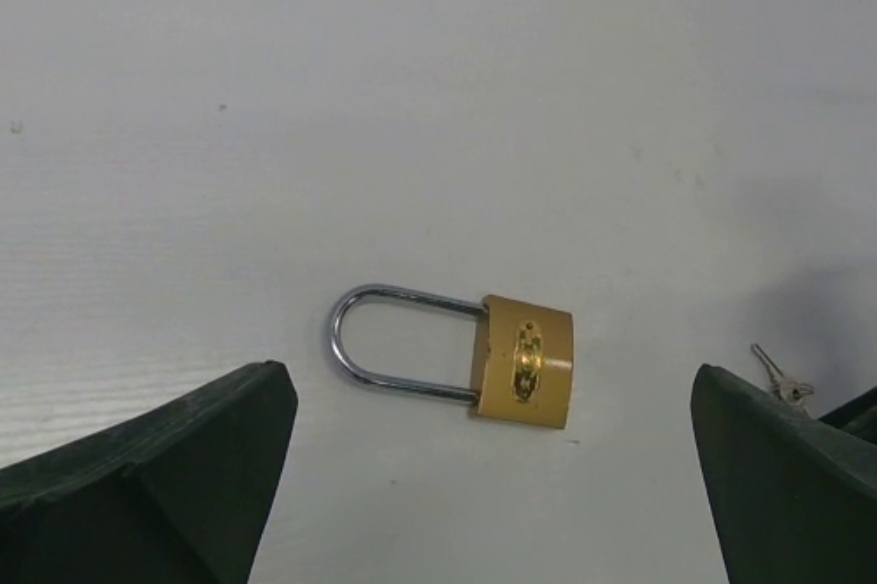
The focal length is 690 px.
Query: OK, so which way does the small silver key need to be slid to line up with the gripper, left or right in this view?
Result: Left.
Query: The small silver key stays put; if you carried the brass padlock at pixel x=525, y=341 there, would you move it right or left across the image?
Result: Right.
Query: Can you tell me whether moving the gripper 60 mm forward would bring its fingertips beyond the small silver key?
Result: No.
